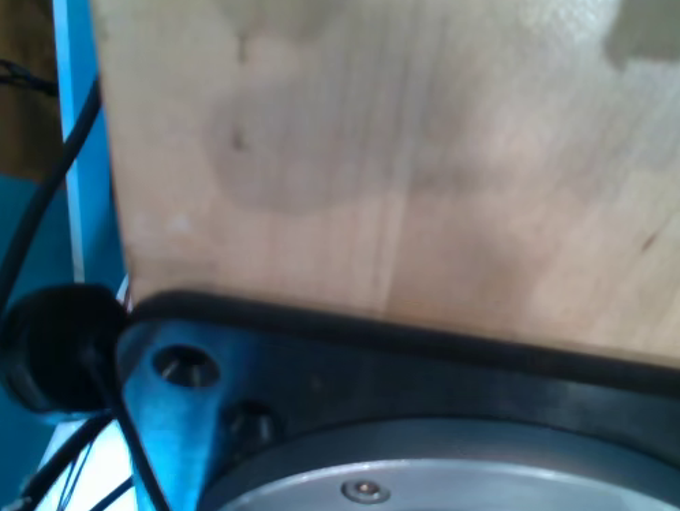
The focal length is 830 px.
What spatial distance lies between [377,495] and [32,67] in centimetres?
99.1

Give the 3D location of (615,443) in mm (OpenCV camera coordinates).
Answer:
(46, 31, 138)

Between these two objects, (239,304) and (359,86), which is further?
(239,304)

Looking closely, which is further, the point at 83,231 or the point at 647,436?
the point at 83,231

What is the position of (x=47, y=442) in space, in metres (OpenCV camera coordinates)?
(-0.326, 0.208, 0.923)

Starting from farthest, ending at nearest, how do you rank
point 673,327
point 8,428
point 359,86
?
point 8,428
point 673,327
point 359,86

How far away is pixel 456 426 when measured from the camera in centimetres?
13.6

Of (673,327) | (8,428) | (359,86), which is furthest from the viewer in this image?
(8,428)

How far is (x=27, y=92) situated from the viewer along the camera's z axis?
3.440 ft

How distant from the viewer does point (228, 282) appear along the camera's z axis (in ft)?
0.450

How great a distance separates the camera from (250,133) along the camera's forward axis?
0.116 m

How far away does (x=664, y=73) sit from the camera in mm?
103

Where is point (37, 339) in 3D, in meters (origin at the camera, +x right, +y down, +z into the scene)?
(-0.054, 0.015, 0.147)

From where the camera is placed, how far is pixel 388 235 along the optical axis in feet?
0.413

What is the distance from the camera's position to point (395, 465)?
5.38 inches

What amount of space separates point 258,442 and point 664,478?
0.070 metres

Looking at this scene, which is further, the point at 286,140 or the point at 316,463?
the point at 316,463

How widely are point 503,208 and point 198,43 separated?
48 millimetres

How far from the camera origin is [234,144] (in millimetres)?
118

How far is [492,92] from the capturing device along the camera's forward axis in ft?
0.352

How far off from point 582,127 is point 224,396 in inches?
3.11

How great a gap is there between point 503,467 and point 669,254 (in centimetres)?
4.2

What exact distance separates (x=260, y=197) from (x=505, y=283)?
40 mm
